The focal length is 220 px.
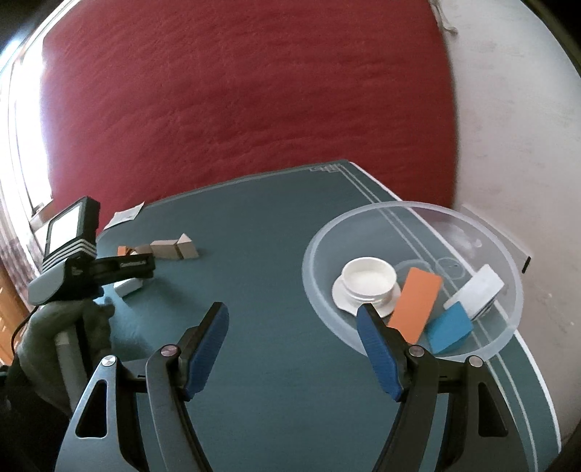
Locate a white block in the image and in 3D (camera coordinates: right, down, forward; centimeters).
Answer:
[479, 287], at (16.0, 3.5, 13.7)

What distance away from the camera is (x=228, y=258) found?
0.290m

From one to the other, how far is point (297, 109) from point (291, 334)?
1.961 ft

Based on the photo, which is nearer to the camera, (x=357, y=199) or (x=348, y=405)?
(x=348, y=405)

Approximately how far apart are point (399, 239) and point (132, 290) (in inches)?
14.50

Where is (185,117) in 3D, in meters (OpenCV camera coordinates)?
(-0.311, -0.378, 0.527)

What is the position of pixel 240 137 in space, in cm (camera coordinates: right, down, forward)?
(-14.6, -31.4, 58.5)

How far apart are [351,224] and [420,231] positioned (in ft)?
0.315

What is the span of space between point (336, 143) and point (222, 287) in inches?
21.93

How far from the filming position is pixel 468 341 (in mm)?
127

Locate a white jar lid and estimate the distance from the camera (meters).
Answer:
[368,281], 0.184 meters

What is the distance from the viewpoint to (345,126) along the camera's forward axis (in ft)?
1.934

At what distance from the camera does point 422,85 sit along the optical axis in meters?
0.513

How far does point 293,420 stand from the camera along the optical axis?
0.117 m

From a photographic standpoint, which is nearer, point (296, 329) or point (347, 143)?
point (296, 329)

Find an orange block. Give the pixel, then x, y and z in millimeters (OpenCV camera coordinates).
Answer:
[415,303], at (96, 45, 150)

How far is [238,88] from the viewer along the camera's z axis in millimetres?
505

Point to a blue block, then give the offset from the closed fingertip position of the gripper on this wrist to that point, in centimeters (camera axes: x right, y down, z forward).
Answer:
[448, 326], offset (11.8, 2.5, 0.1)

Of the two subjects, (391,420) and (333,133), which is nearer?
(391,420)

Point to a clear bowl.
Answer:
[319,239]

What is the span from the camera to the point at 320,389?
0.440 feet

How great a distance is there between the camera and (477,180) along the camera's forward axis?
1.939ft
